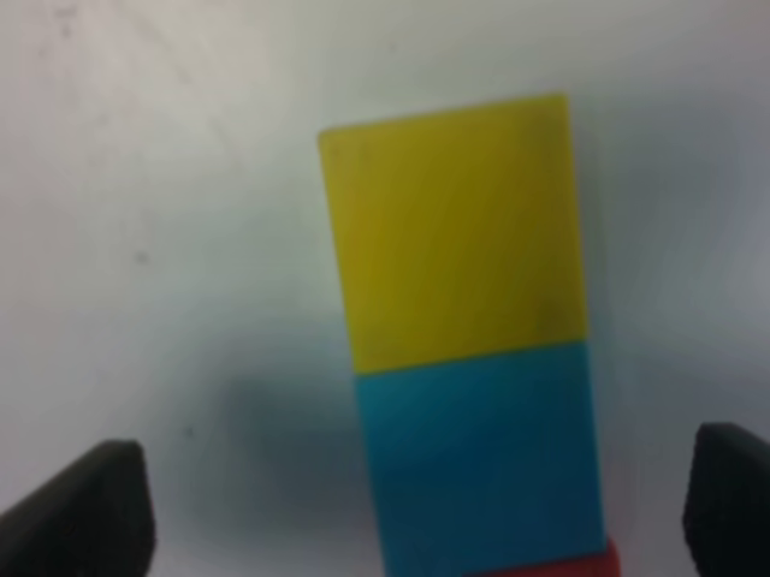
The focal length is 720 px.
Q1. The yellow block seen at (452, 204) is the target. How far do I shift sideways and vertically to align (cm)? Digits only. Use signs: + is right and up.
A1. +0.8, +3.9

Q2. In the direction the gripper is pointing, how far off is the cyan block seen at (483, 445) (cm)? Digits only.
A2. 1.7

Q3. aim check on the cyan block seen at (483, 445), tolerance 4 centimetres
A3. yes

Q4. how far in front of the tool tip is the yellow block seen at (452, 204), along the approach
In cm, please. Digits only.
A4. 2.7

